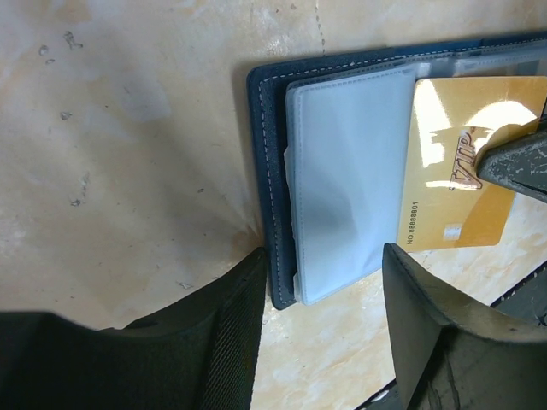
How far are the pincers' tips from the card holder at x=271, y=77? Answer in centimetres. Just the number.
7.0
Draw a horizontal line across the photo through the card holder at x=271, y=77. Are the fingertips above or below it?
below
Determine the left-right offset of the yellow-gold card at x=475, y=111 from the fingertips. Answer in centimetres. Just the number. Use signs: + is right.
6.0
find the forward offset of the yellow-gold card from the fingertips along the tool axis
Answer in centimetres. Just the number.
4.3
